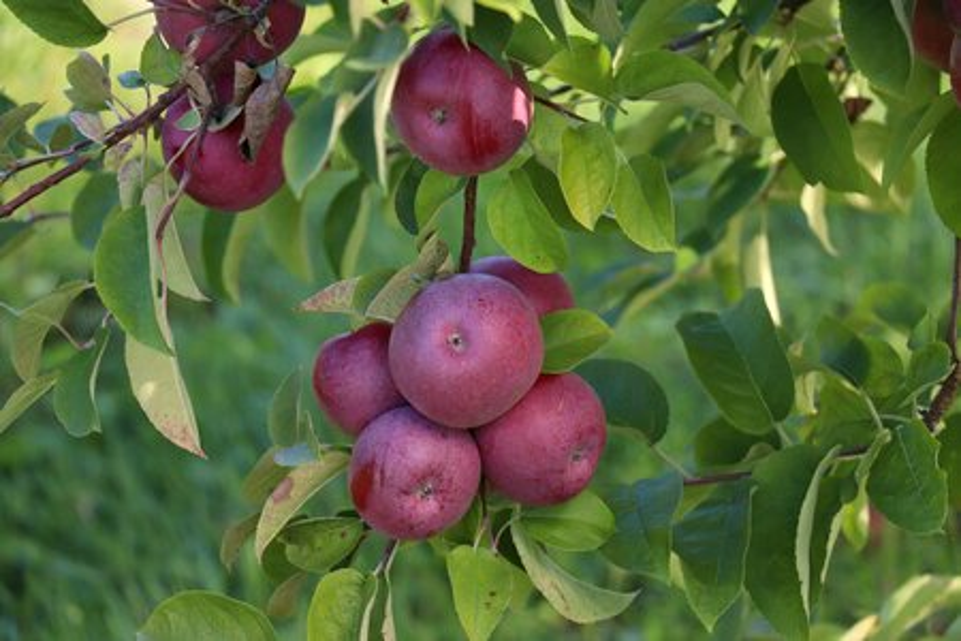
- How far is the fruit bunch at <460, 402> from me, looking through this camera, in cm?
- Roughly 120.0 centimeters
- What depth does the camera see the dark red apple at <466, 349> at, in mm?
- Roughly 1191 millimeters
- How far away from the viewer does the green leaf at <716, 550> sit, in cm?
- Roughly 133.9 centimeters
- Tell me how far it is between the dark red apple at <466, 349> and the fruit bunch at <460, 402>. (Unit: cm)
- Roughly 2.8 centimeters
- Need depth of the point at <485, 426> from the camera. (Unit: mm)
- Roughly 1244 millimeters
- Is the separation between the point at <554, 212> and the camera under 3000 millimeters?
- Yes
